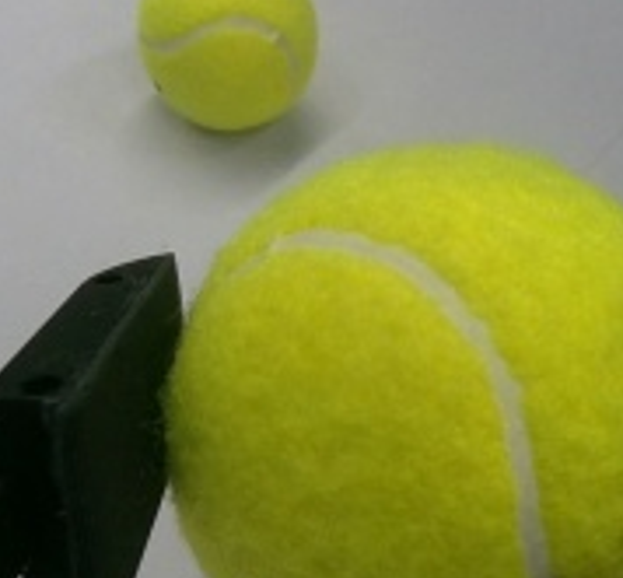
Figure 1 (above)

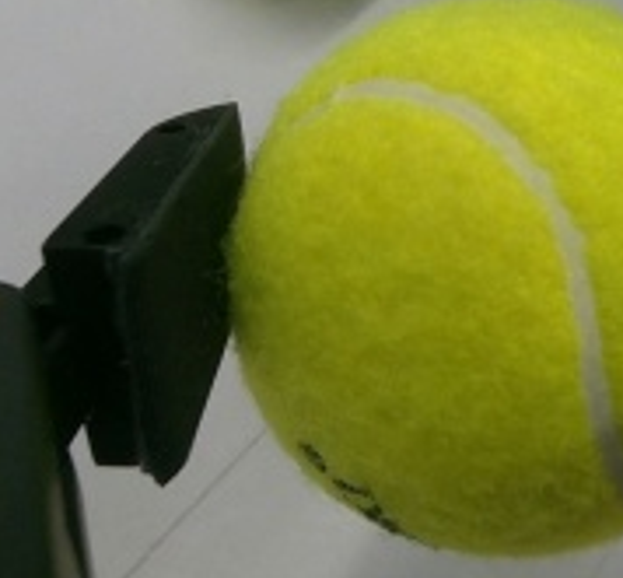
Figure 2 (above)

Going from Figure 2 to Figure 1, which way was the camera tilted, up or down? up
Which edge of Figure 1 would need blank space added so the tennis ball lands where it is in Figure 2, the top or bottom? bottom
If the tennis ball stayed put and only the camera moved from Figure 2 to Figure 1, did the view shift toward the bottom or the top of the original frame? the top
